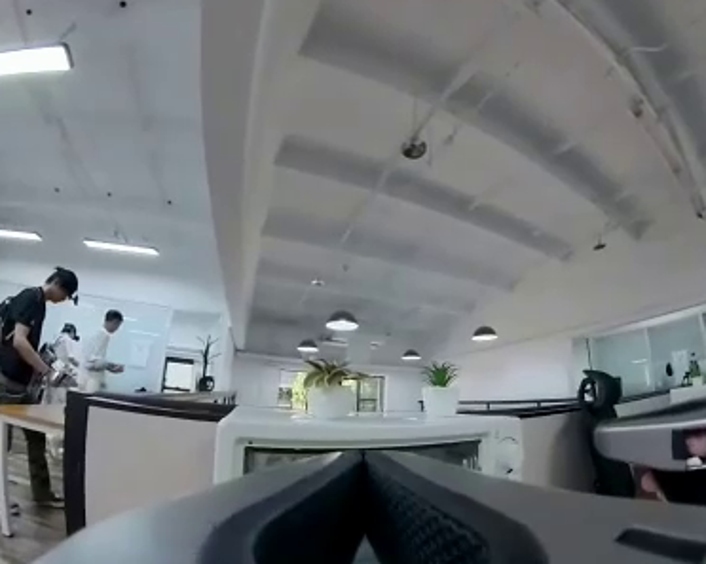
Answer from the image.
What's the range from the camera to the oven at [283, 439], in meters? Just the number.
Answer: 0.252
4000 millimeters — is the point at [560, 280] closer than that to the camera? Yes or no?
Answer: no
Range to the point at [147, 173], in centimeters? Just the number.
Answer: 312.4
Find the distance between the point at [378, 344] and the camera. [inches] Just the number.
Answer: 241.7
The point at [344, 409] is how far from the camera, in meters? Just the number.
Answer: 0.321
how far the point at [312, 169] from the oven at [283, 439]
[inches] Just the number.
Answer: 129.6
